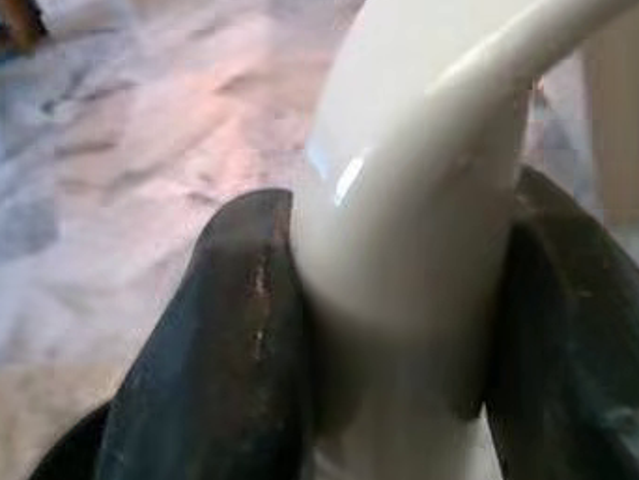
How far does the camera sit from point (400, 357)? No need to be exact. It's 0.07 meters away.
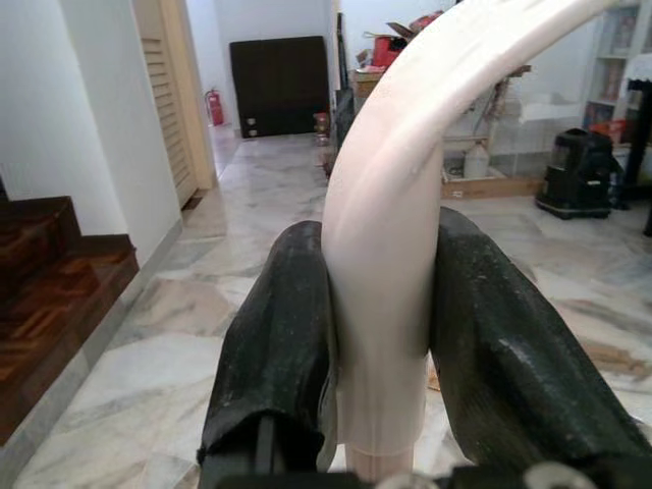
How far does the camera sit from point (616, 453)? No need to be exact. It's 0.07 meters away.
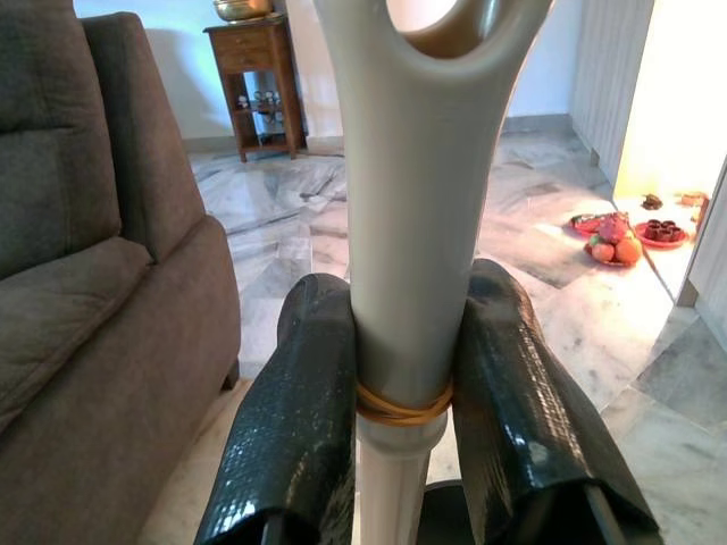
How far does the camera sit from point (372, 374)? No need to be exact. It's 0.08 meters away.
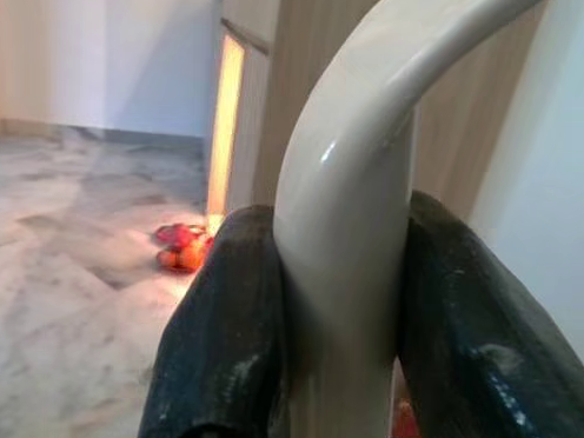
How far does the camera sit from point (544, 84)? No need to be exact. It's 0.89 meters away.
